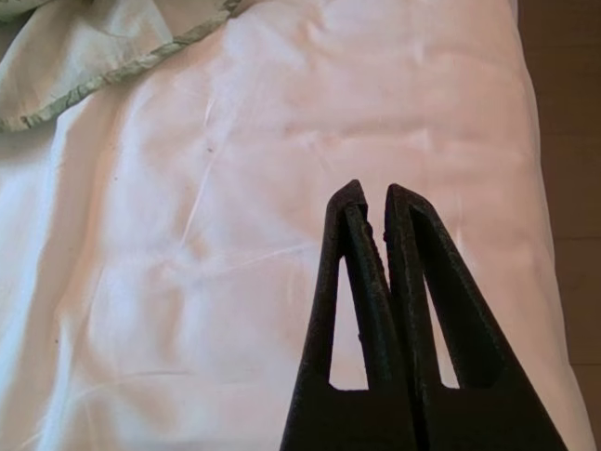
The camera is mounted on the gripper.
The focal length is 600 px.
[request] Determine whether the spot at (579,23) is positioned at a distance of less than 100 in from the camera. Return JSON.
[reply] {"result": true}
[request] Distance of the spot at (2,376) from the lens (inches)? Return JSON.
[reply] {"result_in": 11.9}
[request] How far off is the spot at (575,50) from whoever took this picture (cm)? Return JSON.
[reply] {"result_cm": 107.2}
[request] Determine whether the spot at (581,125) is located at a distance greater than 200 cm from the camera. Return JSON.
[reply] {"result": false}
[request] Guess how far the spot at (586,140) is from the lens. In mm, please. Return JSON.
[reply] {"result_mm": 990}
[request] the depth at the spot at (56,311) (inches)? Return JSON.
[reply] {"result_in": 12.4}
